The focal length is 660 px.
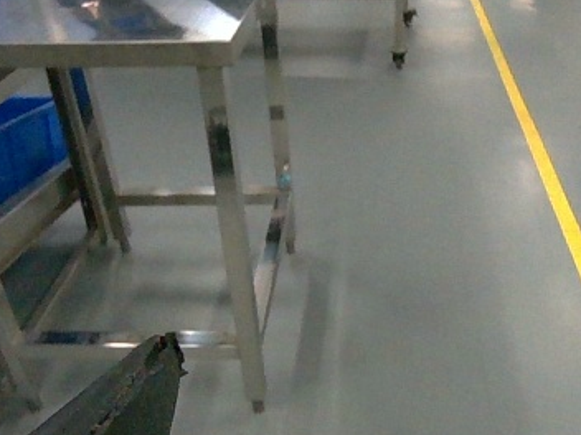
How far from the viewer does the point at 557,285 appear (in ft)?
5.493

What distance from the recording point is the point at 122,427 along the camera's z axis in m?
0.084

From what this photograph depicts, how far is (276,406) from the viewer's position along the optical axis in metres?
1.419

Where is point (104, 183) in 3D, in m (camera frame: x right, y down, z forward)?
(-0.480, -0.089, 1.820)

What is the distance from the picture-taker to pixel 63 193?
5.942 ft

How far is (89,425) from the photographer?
80mm

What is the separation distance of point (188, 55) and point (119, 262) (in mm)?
1055

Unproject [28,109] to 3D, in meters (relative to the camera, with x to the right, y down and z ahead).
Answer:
(-0.667, -0.281, 1.812)

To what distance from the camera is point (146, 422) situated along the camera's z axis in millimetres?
90

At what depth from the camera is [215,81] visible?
100.6 cm

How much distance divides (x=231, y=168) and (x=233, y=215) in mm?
89

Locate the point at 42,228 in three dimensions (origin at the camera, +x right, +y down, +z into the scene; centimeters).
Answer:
(-60.0, 2.6, 171.9)

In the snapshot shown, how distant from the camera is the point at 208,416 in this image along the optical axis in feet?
4.643

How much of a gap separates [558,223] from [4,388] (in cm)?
150.5

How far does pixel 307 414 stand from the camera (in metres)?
1.392
